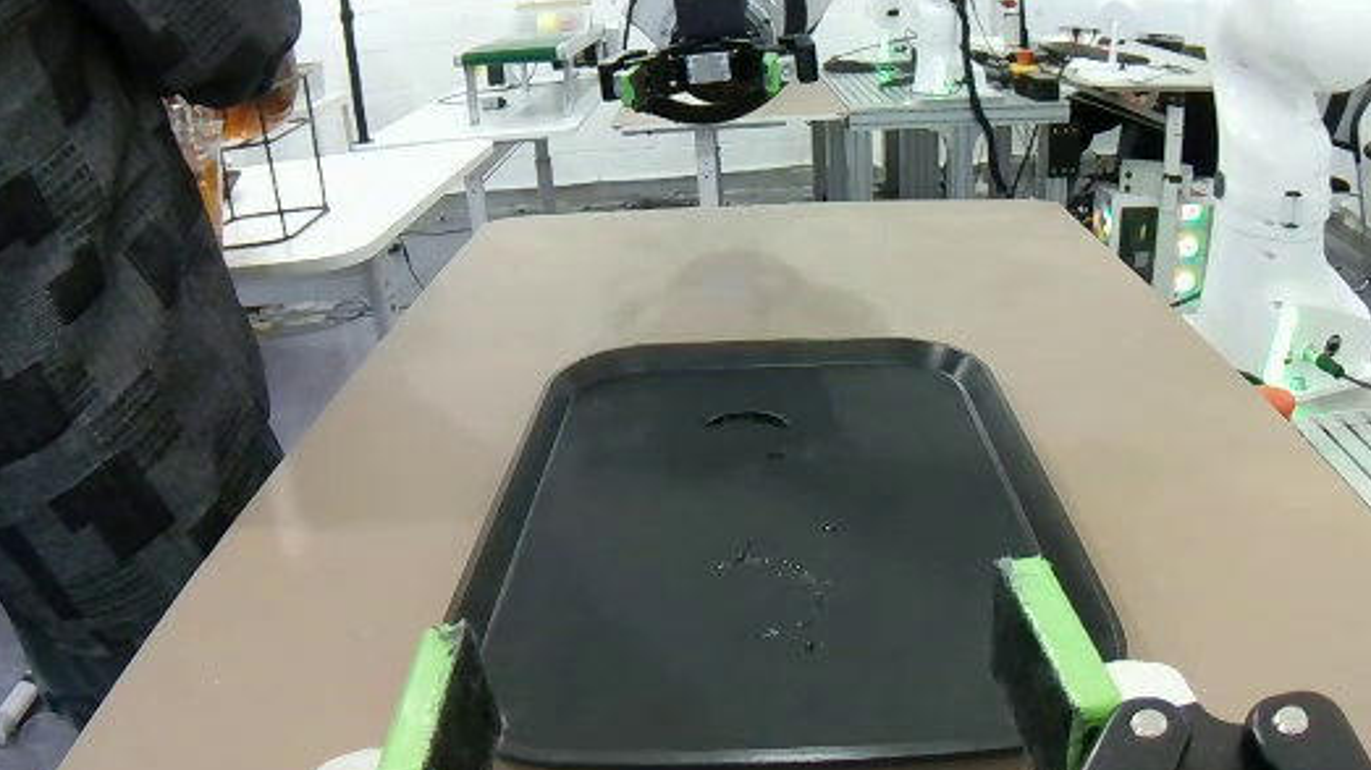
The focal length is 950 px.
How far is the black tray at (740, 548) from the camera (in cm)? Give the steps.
True size ≈ 26.7 cm
Edge pixels: (471, 565), (1076, 540)
Size in the image = √((1076 − 471)² + (565 − 540)²) = 606 px
Depth = focal length × true size / size in the image = 950 × 26.7 / 606 = 41.9 cm
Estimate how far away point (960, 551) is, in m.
0.408
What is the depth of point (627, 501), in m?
0.467
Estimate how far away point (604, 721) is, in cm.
32.9
